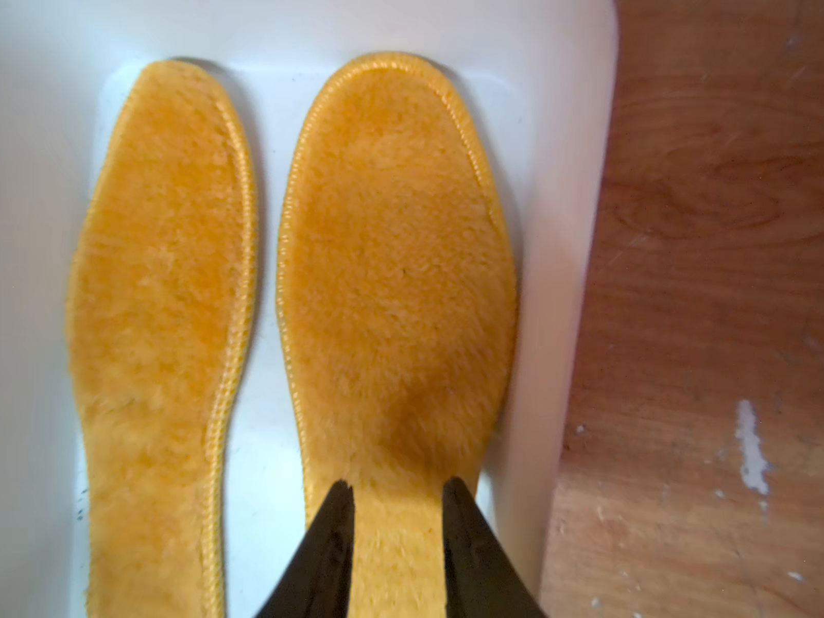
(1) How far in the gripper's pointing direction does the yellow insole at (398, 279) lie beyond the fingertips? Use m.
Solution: 0.042 metres in the pointing direction.
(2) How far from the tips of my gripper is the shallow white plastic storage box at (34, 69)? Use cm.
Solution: It's 17.9 centimetres.
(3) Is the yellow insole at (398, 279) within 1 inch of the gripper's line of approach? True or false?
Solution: False.
